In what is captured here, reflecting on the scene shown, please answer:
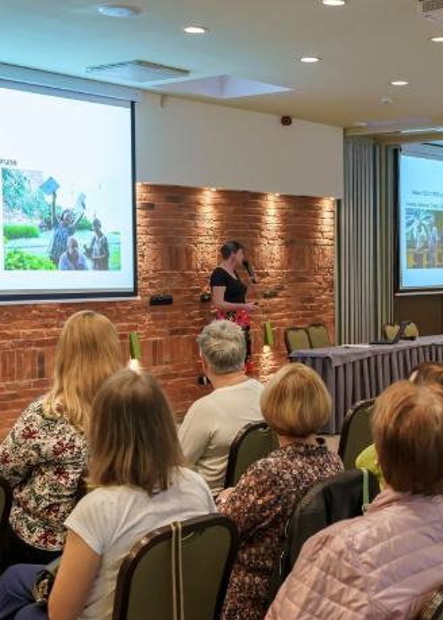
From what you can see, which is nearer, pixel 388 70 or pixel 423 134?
pixel 388 70

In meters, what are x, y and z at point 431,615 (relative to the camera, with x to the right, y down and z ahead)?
(0.37, 0.54, 1.74)

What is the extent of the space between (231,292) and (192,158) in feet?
4.48

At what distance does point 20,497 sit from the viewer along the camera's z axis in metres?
3.26

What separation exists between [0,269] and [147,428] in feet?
19.3

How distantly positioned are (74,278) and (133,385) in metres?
6.35

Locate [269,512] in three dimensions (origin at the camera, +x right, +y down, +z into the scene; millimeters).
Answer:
(132, 559, 2721)

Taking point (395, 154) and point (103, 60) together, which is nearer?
point (103, 60)

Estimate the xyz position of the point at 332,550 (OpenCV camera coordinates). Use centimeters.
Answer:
(20, 44, 179)

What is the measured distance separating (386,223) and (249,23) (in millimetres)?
6567

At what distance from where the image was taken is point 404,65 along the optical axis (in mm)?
8077

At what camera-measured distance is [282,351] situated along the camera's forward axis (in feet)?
36.5

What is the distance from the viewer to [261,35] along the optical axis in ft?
23.0

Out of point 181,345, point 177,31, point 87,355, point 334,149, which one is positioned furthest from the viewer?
point 334,149

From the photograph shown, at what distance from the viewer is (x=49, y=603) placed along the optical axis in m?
2.25

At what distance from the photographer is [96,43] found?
23.7 ft

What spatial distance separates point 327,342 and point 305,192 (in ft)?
6.75

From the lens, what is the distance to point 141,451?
7.62ft

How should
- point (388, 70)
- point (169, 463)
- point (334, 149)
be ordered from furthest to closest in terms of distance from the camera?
1. point (334, 149)
2. point (388, 70)
3. point (169, 463)

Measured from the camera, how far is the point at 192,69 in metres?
8.25

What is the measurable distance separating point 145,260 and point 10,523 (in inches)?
243

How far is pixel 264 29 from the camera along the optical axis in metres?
6.80

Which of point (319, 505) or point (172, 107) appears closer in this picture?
point (319, 505)
